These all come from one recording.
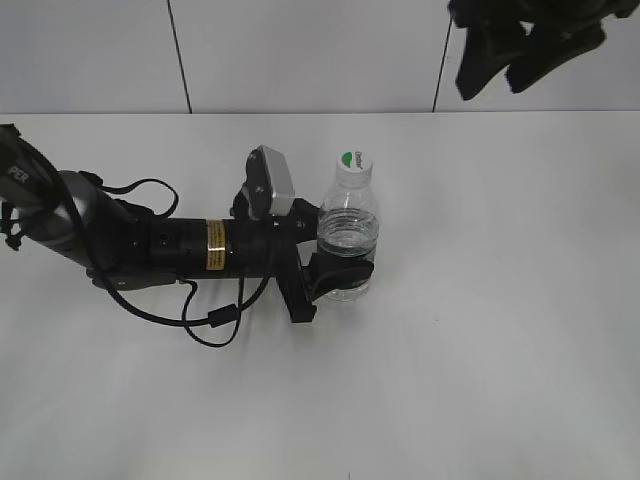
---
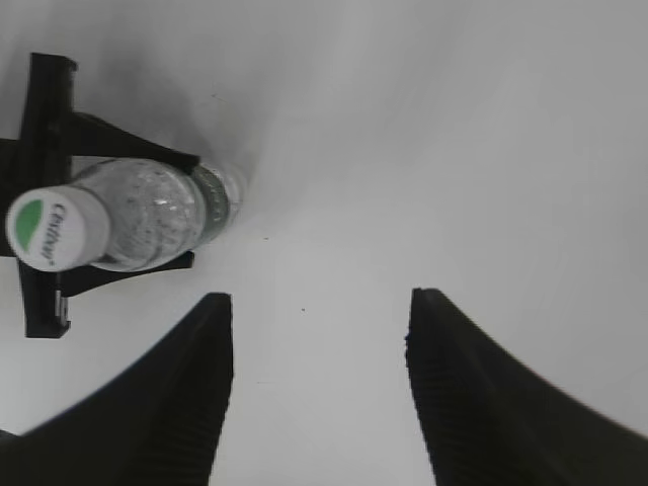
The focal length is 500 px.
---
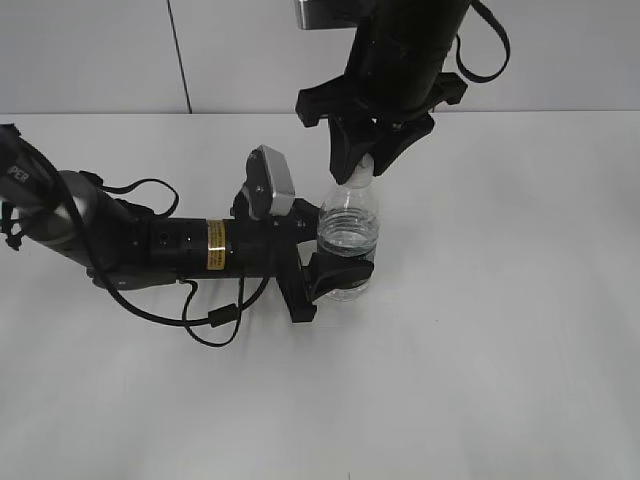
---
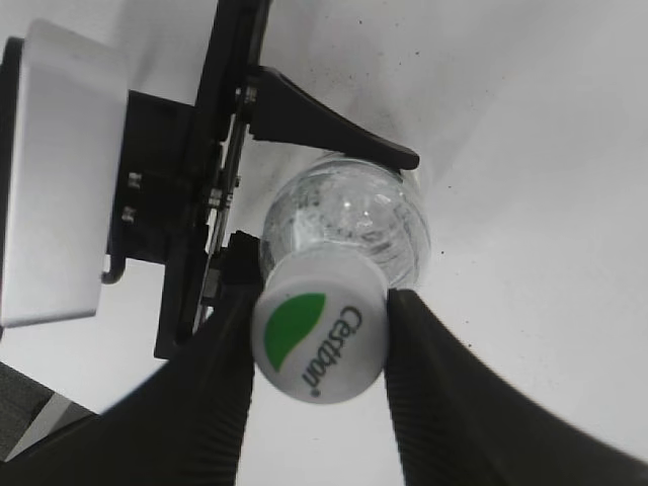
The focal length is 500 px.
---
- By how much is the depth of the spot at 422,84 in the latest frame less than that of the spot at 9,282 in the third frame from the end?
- 0.118m
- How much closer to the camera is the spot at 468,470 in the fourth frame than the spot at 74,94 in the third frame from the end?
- 0.298m
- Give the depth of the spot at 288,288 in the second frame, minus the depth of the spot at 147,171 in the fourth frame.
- 0.191m
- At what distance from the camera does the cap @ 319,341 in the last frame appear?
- 0.104m
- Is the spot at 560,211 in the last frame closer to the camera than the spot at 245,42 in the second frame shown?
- Yes
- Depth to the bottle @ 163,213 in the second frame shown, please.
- 0.255m
